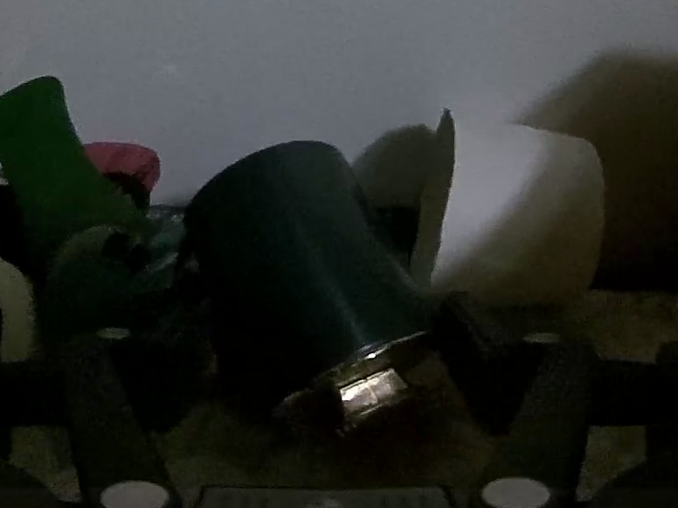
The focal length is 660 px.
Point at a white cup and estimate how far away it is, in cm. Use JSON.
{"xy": [511, 210], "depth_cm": 17.4}
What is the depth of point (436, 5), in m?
0.197
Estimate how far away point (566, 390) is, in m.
0.080
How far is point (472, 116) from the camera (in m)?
0.211
